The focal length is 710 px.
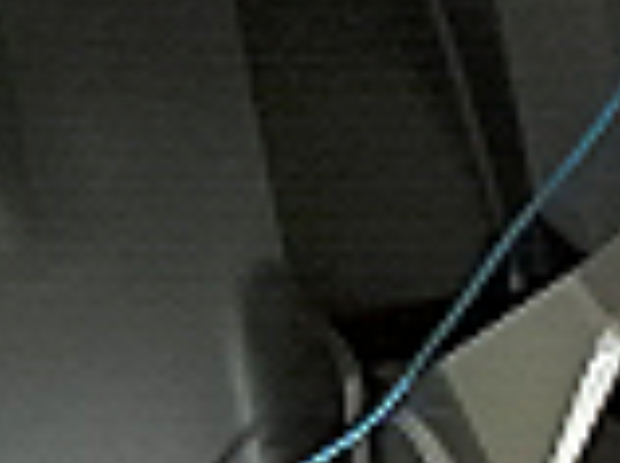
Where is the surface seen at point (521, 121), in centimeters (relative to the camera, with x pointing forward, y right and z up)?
(48.1, 13.5, 7.1)

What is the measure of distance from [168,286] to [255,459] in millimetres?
94

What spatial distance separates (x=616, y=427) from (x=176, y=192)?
213 millimetres

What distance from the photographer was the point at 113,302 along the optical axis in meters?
0.32

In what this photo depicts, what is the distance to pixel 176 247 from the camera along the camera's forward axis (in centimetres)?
33.7

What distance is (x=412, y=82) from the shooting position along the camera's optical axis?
48.4 cm

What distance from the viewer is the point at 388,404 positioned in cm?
32.1

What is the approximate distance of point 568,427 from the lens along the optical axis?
0.30 metres

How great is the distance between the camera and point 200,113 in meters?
0.35

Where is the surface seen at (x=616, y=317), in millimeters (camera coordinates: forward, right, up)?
(295, 120, -35)

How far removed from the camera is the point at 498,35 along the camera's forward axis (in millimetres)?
482

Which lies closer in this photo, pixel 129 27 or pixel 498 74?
pixel 129 27

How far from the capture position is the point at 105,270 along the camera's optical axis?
0.32 meters

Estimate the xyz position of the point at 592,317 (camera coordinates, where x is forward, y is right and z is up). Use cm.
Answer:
(30.1, 11.3, -3.5)

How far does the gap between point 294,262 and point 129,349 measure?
11.5cm

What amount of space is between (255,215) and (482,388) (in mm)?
134

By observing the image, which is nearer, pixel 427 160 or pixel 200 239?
pixel 200 239

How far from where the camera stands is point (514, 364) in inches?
12.26

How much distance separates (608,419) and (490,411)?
46 millimetres

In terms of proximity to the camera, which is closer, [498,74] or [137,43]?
[137,43]

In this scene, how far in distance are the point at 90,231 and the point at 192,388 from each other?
88 millimetres
